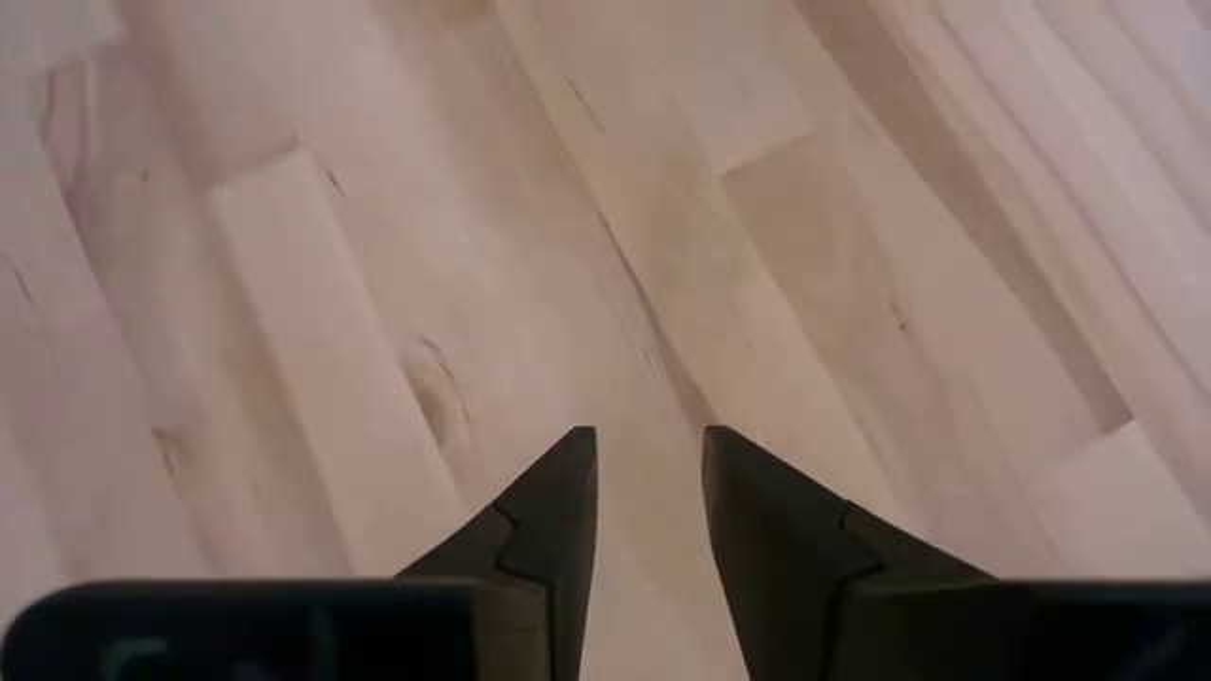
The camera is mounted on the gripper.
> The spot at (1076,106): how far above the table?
0.0 centimeters
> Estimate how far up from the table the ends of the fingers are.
11.4 centimeters
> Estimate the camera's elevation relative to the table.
22.5 centimeters
